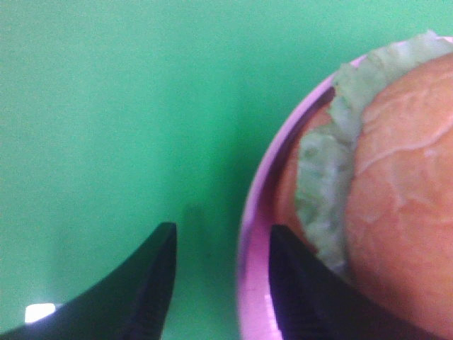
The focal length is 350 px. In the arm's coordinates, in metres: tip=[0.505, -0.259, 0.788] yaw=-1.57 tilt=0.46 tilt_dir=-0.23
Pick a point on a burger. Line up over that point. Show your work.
Burger: pixel (396, 192)
Spot straight below the gripper: (220, 240)
Offset right in the picture: about 0.036 m
Offset up in the picture: about 0.020 m
Picture right, in the arm's axes = (cos(yaw), sin(yaw)) = (cos(-1.57), sin(-1.57)) = (0.001, -1.000)
Picture up, in the arm's axes = (-sin(yaw), cos(yaw)) = (1.000, 0.001)
Move = offset right * picture right + offset up * picture up = 0.036 * (0.001, -1.000) + 0.020 * (1.000, 0.001) = (0.020, -0.036) m
Goal = tip + move = (0.505, -0.259) + (0.020, -0.036) = (0.525, -0.295) m
Length of the move = sqrt(0.020^2 + (-0.036)^2) = 0.041 m
Lined up to begin with (within 0.02 m)? 0.041 >= 0.02, so no
